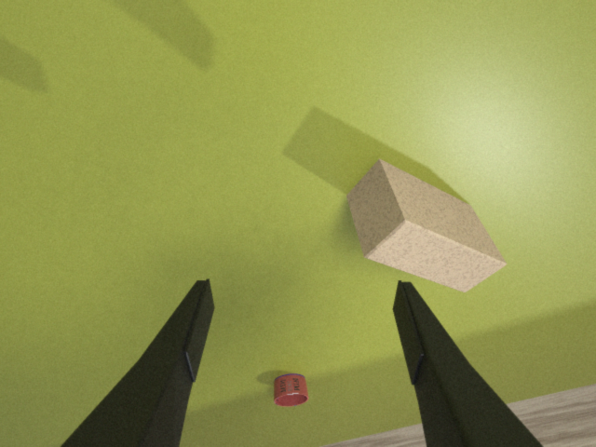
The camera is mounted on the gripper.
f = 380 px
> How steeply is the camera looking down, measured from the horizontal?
44°.
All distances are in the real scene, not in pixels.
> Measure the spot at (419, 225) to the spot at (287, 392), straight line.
234 mm.
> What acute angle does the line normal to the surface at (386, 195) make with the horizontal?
0°.
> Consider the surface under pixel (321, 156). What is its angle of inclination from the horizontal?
0°.
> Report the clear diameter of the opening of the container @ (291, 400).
29 mm.
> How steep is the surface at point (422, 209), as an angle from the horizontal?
90°.
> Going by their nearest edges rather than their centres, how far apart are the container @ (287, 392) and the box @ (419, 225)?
193 mm.
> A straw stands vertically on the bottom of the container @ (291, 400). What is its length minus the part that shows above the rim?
14 mm.
